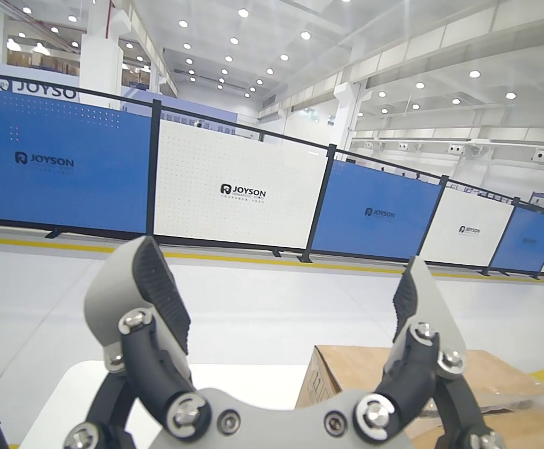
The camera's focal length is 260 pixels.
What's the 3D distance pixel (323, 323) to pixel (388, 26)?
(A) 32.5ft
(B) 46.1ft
(A) 32.5ft
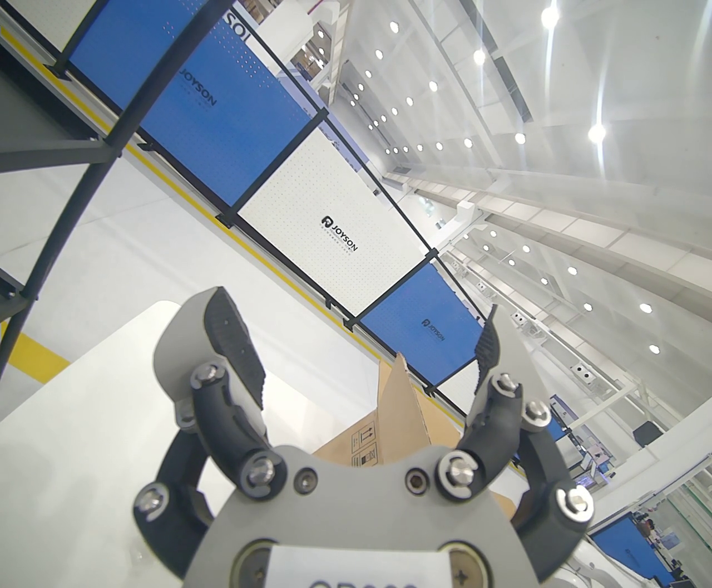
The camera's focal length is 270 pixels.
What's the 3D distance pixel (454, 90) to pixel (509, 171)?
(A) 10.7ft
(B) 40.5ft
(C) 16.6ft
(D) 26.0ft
(A) 10.7ft
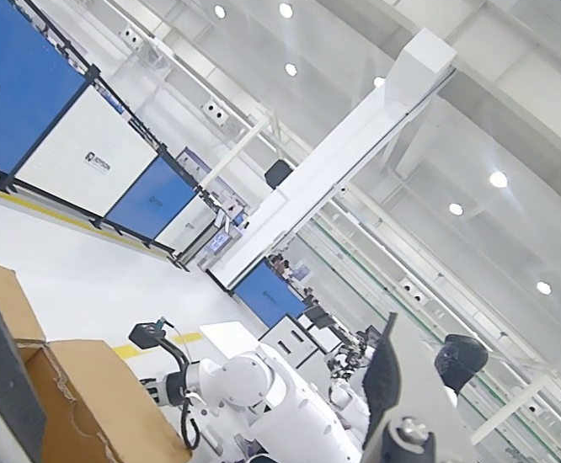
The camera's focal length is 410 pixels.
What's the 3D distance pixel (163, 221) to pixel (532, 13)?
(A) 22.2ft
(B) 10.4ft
(A) 22.2ft
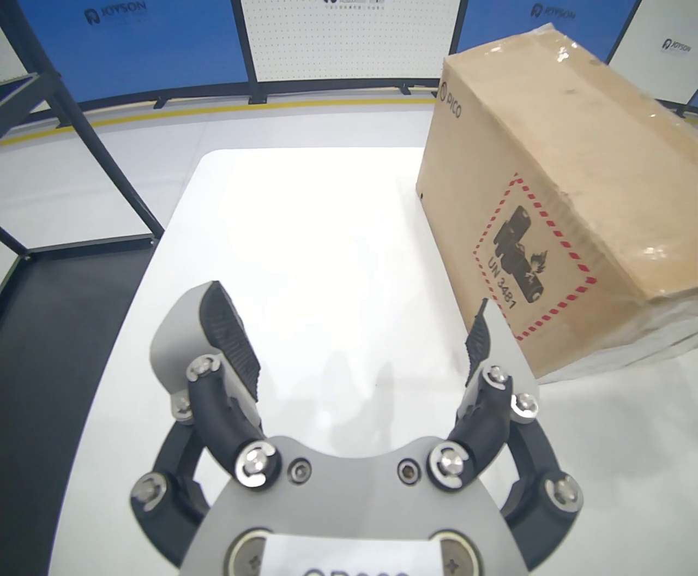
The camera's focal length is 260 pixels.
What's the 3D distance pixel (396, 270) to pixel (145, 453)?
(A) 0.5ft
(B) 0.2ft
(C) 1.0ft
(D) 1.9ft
(C) 1.0ft
